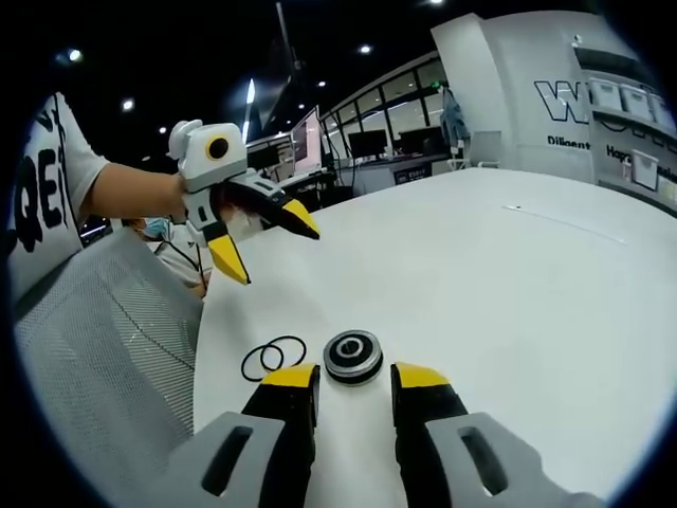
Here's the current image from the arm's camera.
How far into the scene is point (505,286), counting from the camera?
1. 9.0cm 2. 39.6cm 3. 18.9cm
3
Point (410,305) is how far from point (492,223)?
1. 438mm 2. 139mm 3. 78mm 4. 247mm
4
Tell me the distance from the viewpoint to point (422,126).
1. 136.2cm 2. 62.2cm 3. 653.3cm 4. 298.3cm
4
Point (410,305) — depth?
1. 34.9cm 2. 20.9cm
2
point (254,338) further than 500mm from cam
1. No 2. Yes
1
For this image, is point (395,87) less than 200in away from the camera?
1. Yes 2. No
1
